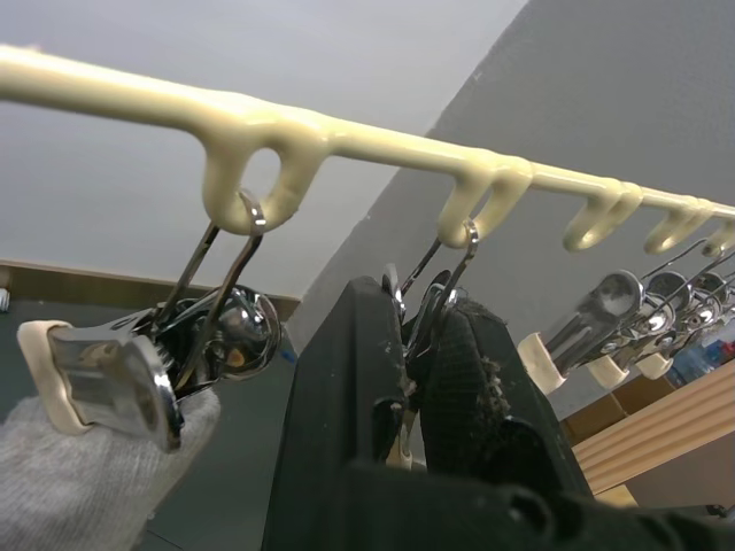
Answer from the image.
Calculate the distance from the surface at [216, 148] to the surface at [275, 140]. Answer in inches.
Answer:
I get 0.4 inches.
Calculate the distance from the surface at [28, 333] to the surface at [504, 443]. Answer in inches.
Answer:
I get 4.9 inches.
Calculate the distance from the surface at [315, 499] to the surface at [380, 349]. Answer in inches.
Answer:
I get 0.9 inches.
